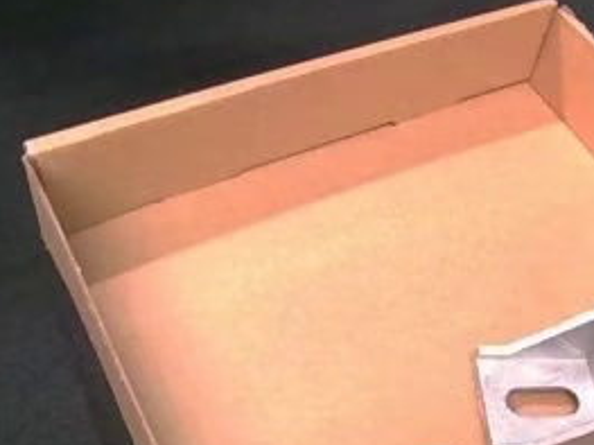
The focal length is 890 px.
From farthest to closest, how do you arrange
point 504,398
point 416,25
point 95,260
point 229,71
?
point 416,25 → point 229,71 → point 95,260 → point 504,398

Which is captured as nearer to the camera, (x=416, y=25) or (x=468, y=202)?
(x=468, y=202)

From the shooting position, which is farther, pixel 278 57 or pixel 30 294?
pixel 278 57

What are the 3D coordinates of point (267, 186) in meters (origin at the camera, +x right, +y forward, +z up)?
(-0.010, 0.311, 0.013)

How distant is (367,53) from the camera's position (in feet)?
0.989

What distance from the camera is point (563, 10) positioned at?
0.330 metres

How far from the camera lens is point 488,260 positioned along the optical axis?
0.989 feet

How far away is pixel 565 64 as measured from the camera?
0.336m

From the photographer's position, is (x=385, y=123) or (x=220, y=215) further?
(x=385, y=123)

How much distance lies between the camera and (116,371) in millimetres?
238

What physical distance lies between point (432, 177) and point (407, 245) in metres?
0.033

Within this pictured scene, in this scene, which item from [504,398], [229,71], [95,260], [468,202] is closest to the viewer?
[504,398]

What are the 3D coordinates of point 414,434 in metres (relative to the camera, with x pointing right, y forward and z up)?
(0.034, 0.260, -0.061)

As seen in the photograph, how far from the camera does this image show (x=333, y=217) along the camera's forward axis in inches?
12.02

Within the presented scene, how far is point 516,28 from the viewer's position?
32.8 centimetres

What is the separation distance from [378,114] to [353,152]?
1.7 cm

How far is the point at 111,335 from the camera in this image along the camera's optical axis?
0.272 m

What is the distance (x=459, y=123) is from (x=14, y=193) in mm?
163

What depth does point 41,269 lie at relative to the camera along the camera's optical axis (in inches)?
11.13

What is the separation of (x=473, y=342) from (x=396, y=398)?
0.108 feet

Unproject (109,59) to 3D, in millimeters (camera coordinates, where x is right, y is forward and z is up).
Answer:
(-71, 342, 62)

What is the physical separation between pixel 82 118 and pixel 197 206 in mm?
57

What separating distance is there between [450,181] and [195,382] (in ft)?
0.391
